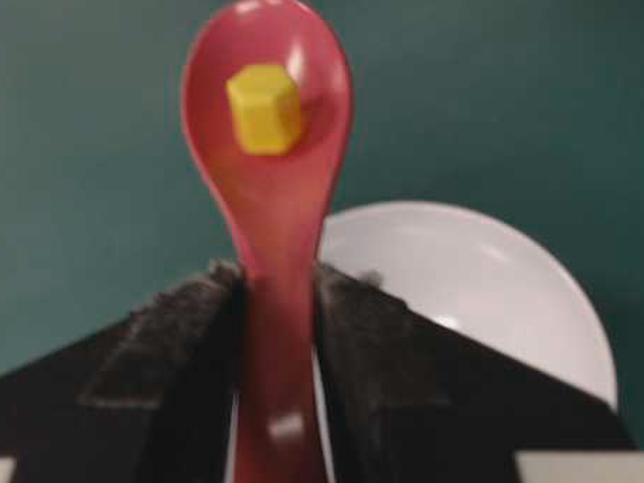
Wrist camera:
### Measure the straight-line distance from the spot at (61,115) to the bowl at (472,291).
10.2 inches

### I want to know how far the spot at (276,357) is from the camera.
6.2 inches

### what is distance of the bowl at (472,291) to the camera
15.0 inches

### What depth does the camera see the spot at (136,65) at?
20.1 inches

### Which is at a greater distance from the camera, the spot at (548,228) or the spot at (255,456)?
the spot at (548,228)

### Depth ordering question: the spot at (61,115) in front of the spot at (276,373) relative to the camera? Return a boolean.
false

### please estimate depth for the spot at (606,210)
16.6 inches

